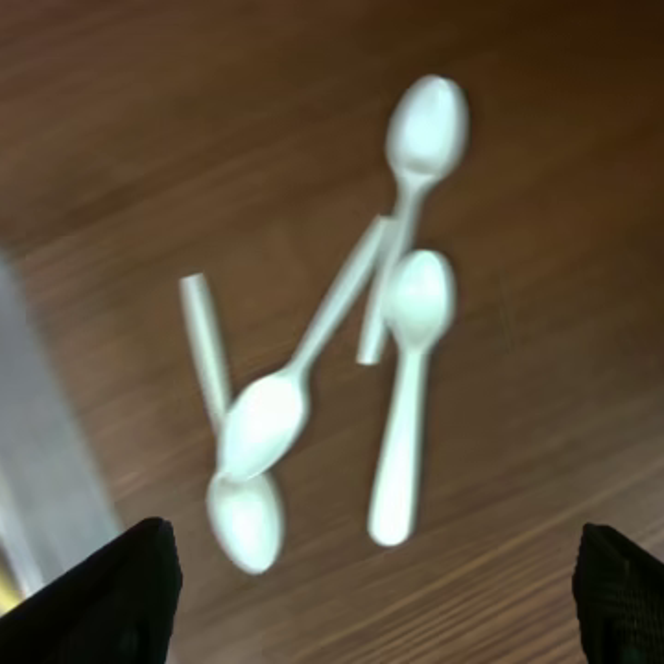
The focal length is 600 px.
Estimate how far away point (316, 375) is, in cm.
33.6
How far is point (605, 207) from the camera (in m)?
0.347
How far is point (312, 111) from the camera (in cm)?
35.9
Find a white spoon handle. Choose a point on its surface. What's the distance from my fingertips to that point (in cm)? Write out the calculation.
Where the fingertips would meet: pixel (373, 550), depth ≈ 9.5 cm
White spoon handle: pixel (192, 284), depth ≈ 34.4 cm
Ahead = object depth - fingertip depth = 34.4 - 9.5 = 24.9 cm
Right of the fingertips ≈ -10.4 cm
Down from the fingertips ≈ -6.1 cm
Straight-line distance = √(ahead² + right² + down²) = √(24.9² + (-10.4)² + (-6.1)²) = 27.7 cm
